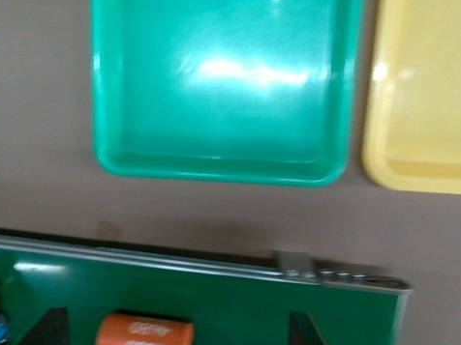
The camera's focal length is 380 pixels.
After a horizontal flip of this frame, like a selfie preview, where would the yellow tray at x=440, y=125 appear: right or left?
Left.

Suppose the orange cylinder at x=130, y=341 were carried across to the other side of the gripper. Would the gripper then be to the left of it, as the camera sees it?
Yes.

